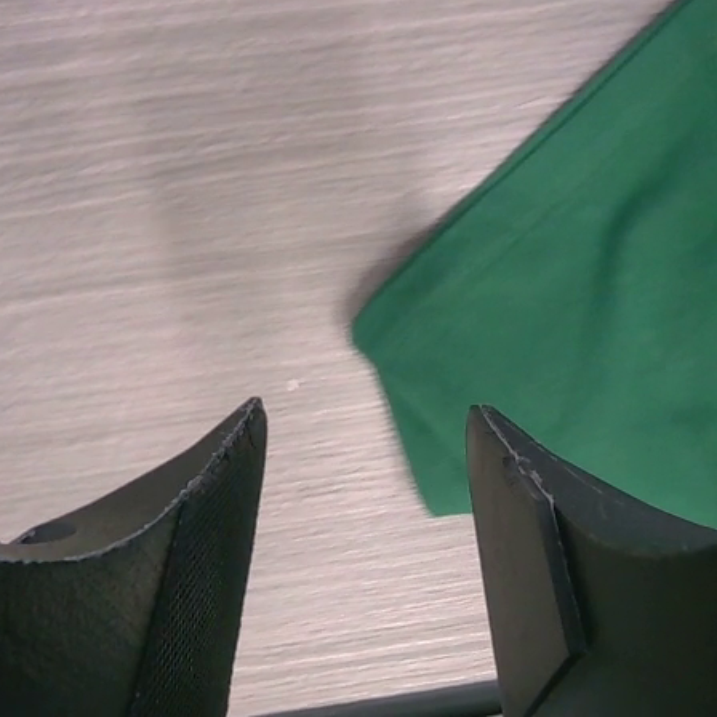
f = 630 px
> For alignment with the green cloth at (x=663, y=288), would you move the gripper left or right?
right
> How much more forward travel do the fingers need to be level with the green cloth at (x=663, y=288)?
about 10.7cm
